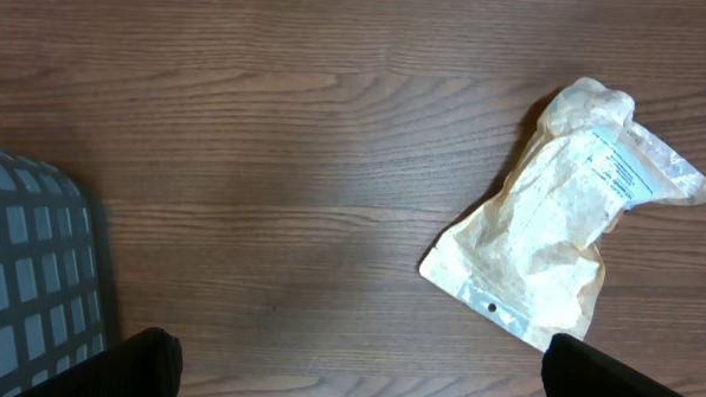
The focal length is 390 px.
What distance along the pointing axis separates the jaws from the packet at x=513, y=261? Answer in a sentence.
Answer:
To be level with the packet at x=513, y=261, the gripper must still advance 20.9 centimetres.
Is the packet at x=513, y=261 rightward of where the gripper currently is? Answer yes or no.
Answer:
yes
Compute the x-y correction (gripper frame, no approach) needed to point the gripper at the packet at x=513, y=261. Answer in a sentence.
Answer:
To line the gripper up with the packet at x=513, y=261 in its own frame, it should move 13.4 centimetres to the right and 11.0 centimetres down.
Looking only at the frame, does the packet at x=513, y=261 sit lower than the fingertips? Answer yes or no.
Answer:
No.
